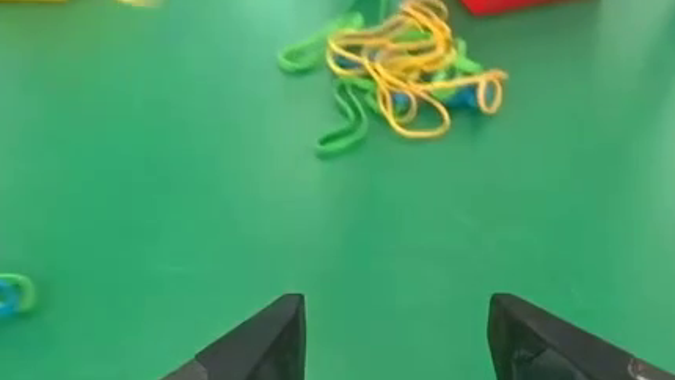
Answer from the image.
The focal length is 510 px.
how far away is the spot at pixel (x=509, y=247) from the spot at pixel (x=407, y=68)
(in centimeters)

Approximately 14.8 centimetres.

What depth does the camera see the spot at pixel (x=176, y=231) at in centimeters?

Approximately 28.9 centimetres.

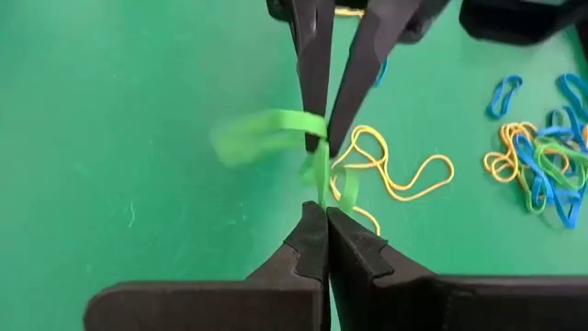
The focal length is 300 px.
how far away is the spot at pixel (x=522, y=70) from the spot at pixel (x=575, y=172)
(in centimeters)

Approximately 14.7 centimetres.

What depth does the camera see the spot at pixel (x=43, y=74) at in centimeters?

Approximately 26.5 centimetres.

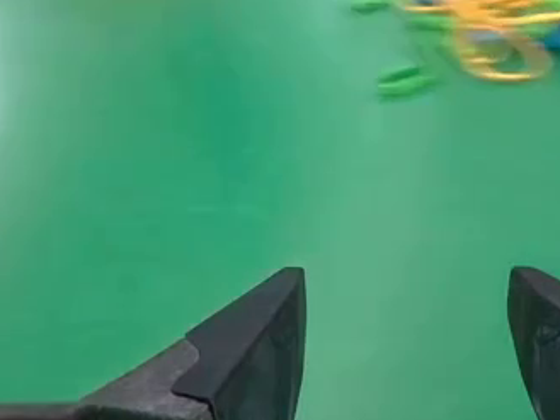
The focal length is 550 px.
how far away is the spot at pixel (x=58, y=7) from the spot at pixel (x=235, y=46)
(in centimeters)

Approximately 14.9 centimetres.

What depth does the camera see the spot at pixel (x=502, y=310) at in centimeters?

Approximately 19.9 centimetres.

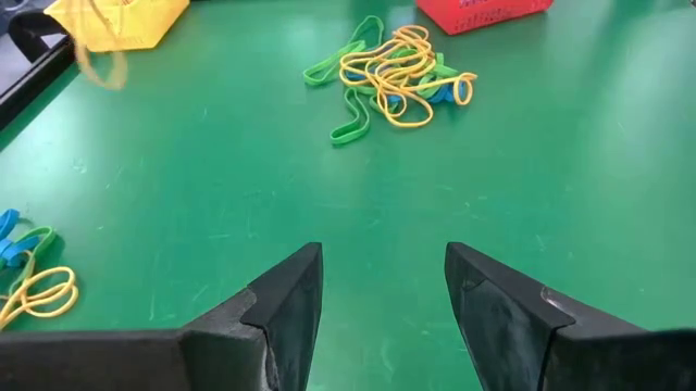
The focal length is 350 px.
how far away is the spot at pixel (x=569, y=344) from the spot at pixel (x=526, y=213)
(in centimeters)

Approximately 19.9 centimetres.

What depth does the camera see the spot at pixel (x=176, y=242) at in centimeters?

Approximately 25.1 centimetres.

